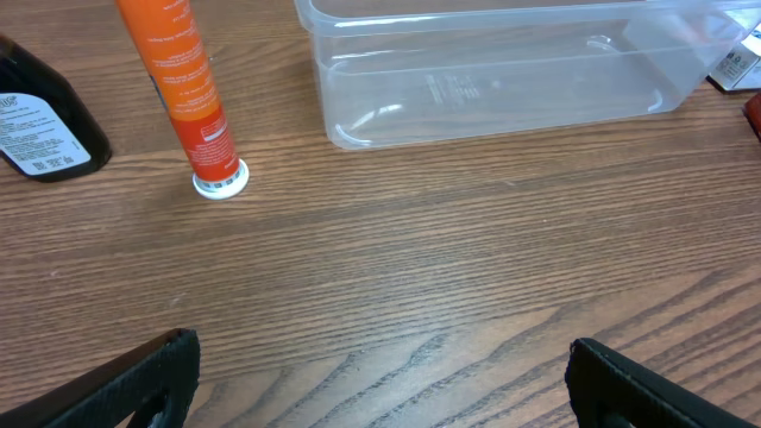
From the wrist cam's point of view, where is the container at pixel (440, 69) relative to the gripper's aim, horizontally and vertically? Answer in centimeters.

3.4cm right; 5.0cm up

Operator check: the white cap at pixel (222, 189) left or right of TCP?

left

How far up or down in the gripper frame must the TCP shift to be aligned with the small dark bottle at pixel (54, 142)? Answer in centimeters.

1.2cm up

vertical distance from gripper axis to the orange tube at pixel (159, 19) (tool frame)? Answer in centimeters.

7.5cm up

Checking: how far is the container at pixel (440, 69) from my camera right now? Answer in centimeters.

22.3cm

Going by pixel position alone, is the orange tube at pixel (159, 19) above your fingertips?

yes

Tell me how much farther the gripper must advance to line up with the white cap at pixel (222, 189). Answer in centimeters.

15.0cm

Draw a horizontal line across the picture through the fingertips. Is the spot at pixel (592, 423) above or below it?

below

